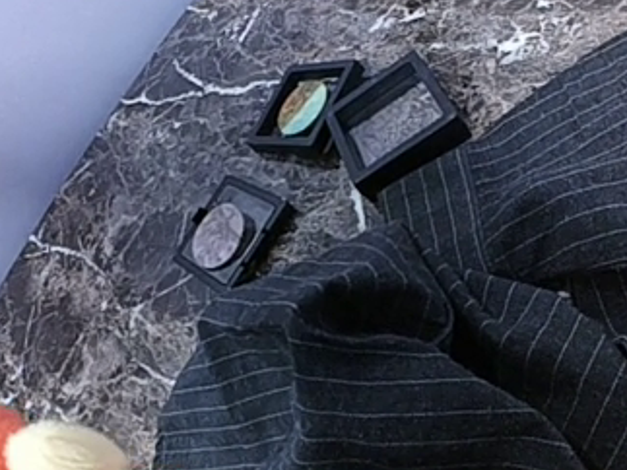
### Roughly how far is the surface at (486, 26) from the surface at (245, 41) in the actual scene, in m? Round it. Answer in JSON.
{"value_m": 0.23}

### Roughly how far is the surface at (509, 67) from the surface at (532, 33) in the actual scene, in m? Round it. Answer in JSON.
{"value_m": 0.03}

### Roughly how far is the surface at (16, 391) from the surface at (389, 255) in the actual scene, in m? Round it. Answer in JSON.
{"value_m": 0.38}

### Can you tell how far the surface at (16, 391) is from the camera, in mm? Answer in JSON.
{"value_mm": 498}

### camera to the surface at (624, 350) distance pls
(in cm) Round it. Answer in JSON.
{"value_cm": 23}

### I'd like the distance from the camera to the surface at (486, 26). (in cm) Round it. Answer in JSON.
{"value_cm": 39}

